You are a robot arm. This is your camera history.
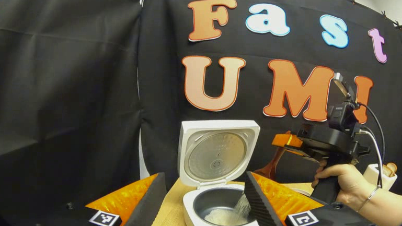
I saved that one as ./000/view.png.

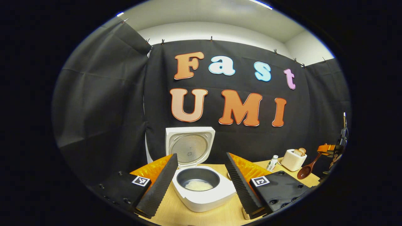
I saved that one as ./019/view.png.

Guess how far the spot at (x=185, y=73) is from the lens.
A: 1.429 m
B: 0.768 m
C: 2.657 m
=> B
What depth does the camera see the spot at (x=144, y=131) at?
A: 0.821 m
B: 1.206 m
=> A
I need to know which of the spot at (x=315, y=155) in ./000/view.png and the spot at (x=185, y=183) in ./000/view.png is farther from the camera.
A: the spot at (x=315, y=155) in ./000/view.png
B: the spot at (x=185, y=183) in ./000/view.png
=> B
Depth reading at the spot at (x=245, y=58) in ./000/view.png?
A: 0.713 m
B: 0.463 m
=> A
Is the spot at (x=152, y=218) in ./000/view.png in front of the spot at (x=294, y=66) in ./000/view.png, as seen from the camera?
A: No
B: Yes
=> B
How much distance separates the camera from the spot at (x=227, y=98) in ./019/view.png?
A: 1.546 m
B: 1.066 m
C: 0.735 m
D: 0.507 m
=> C
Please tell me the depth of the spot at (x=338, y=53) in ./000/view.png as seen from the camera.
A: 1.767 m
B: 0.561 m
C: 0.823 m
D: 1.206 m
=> B
